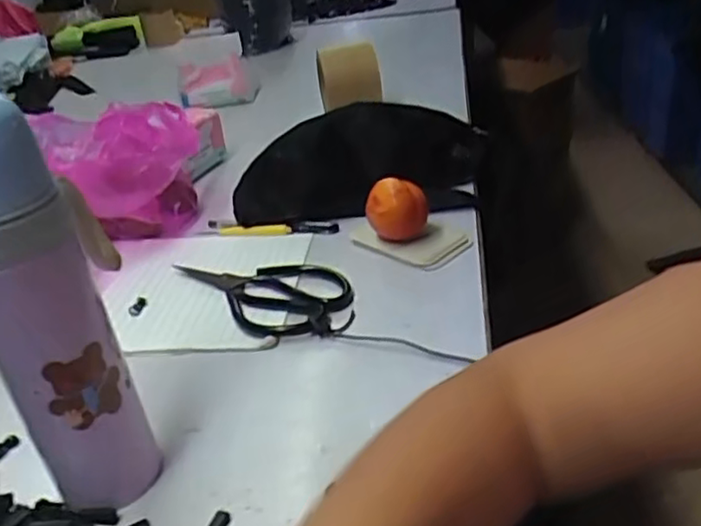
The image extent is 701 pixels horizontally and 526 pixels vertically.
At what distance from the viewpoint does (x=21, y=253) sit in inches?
12.60

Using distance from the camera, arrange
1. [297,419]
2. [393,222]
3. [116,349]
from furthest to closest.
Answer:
1. [393,222]
2. [297,419]
3. [116,349]

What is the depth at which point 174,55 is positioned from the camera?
1.725 metres

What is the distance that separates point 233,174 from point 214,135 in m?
0.076

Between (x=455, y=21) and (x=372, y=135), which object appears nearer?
(x=372, y=135)

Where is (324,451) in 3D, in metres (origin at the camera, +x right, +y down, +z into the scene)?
(-0.016, 0.121, 0.428)

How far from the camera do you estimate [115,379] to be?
379 mm

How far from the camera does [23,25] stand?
205.6cm

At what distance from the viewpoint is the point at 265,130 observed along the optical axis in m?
1.178

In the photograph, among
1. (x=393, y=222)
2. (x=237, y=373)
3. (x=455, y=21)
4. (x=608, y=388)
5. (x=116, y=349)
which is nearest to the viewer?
(x=608, y=388)

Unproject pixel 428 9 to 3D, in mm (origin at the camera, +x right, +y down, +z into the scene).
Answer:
(193, -625, 1649)

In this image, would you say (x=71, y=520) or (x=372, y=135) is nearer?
(x=71, y=520)

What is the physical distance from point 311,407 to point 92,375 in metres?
0.158

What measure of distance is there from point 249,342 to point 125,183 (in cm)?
23.1

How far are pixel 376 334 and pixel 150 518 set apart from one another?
0.209m

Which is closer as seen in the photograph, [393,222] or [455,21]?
[393,222]

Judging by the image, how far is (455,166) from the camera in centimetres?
75.1

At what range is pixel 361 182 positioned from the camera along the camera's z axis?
699 mm

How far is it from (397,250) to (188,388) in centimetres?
23.1

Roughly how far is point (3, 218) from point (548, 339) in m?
0.269

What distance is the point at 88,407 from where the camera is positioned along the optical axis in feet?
1.212

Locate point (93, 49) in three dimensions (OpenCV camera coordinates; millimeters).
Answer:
(-608, -505, 1583)

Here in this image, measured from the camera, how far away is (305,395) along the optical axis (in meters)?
0.478
